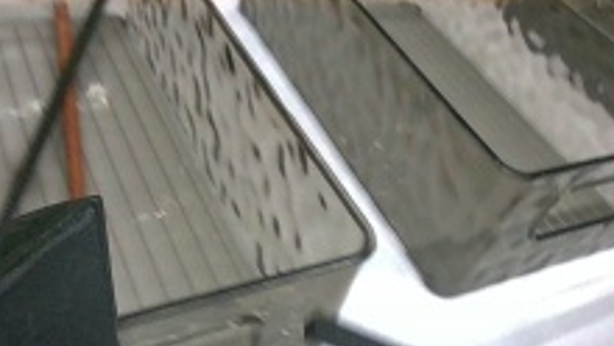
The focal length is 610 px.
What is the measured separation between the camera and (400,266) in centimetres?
27.4

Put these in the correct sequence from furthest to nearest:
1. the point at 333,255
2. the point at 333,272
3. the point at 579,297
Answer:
the point at 579,297 > the point at 333,255 > the point at 333,272

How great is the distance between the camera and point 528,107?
390 mm

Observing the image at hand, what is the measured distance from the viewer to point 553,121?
1.229 feet

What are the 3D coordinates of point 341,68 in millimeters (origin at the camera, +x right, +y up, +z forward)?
(18, 52, 307)

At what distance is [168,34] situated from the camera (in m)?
0.30

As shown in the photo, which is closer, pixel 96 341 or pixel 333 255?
pixel 96 341

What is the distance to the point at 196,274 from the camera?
0.799 feet

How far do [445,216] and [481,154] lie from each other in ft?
0.12

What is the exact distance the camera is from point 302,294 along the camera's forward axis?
166 millimetres

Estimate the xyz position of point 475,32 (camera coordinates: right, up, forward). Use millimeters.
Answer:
(120, 100, 426)

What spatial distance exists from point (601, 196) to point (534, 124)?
0.07 meters

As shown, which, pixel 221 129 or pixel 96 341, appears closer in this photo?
pixel 96 341

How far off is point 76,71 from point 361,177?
14.9 cm

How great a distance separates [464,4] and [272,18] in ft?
0.49

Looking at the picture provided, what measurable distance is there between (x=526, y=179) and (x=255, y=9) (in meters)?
0.23

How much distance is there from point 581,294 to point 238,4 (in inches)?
11.24

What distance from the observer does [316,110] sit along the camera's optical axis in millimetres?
336

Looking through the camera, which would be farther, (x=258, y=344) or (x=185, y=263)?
(x=185, y=263)

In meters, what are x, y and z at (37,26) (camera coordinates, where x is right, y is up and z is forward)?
(-0.146, 0.079, 0.342)

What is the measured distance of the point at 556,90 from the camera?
0.37 metres

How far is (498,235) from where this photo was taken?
0.24m

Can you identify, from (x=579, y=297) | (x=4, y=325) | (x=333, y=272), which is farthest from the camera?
(x=579, y=297)
